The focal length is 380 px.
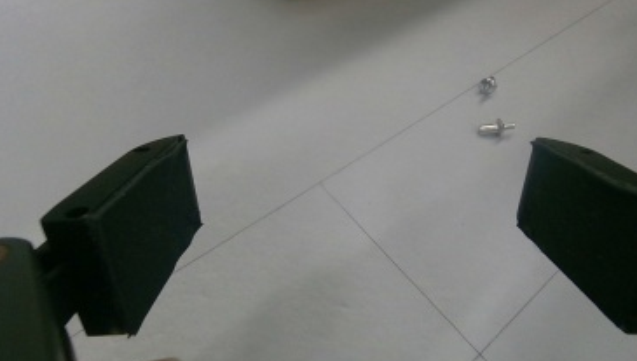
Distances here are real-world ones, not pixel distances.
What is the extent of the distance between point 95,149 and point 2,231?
50 mm

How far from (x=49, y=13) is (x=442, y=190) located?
0.878ft

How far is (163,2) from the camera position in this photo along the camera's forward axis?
260 mm

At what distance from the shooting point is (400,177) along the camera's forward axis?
0.17 m

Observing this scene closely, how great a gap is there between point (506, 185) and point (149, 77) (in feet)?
0.64

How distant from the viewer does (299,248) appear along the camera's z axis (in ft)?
0.51

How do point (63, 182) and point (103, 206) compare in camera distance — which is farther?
point (63, 182)

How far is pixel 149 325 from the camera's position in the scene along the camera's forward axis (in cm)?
13.6

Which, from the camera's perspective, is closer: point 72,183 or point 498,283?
point 498,283

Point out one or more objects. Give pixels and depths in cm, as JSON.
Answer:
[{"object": "screws", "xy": [494, 129], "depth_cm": 19.0}]

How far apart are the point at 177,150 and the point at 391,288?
9.6 centimetres

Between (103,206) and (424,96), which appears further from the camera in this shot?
(424,96)

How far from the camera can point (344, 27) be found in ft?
0.81

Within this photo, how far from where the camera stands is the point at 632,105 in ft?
0.68

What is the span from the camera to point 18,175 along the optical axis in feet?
0.57

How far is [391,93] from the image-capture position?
20.9 centimetres

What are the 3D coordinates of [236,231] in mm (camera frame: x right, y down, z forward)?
(-34, 21, 159)

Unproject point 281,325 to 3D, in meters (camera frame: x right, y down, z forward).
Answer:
(-0.013, 0.052, 0.136)
